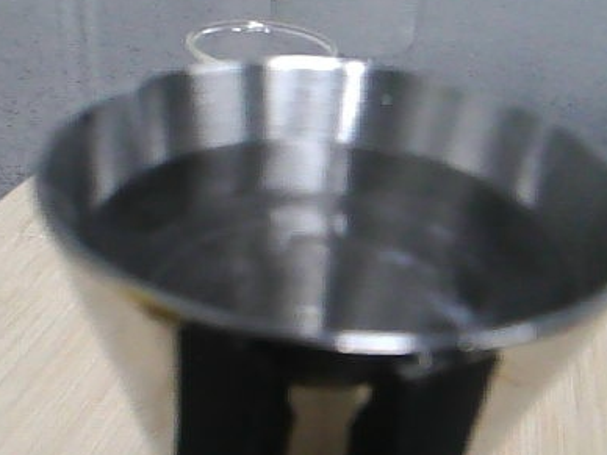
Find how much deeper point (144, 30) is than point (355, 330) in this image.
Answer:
about 15.9 inches
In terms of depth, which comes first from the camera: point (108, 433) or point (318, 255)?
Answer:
point (318, 255)
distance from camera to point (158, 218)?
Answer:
about 4.0 inches
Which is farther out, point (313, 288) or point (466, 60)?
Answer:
point (466, 60)
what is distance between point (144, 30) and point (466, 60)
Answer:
about 8.5 inches
